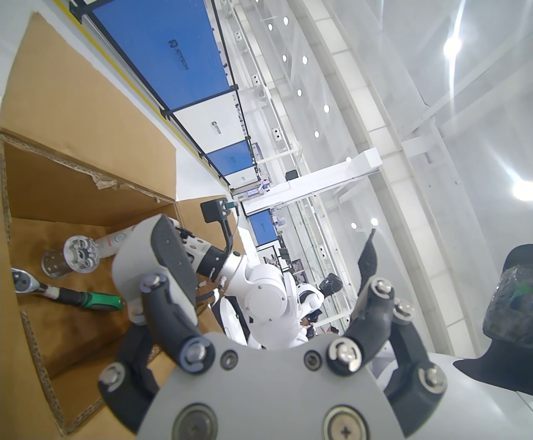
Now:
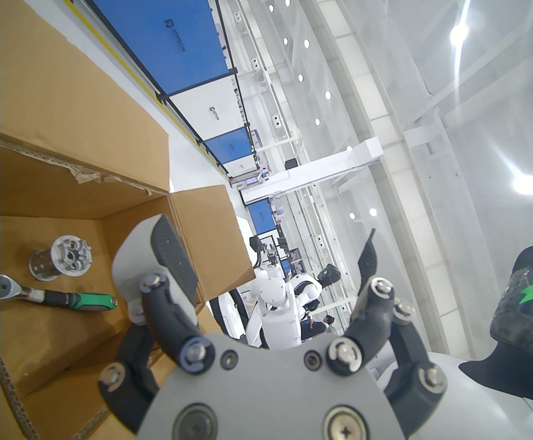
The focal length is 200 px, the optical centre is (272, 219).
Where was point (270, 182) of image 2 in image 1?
[271, 193]
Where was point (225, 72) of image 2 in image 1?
[227, 89]
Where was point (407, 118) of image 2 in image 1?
[405, 128]
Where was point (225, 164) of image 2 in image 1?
[226, 176]
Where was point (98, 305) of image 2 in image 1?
[107, 304]
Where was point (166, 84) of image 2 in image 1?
[170, 101]
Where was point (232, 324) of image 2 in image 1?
[233, 334]
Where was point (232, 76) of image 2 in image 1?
[233, 92]
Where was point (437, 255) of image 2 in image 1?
[440, 264]
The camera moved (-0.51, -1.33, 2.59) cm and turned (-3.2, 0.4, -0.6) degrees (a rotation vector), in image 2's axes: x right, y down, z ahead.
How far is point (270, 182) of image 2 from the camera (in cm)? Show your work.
Match in image 1: (271, 193)
Lens distortion: small
With the camera's turn undone = (271, 193) rotated by (3.2, -0.4, 0.6) degrees = (270, 182)
Shift in x = 270 − 270 = 0 px, too small to triangulate
Estimated depth ≈ 633.5 cm
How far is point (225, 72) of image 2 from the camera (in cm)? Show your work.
Match in image 1: (227, 89)
Lens distortion: small
With the camera's turn undone = (227, 89) rotated by (3.2, -0.4, 0.6) degrees = (225, 72)
Shift in x = 225 − 225 = 0 px, too small to triangulate
Estimated depth ≈ 253.6 cm
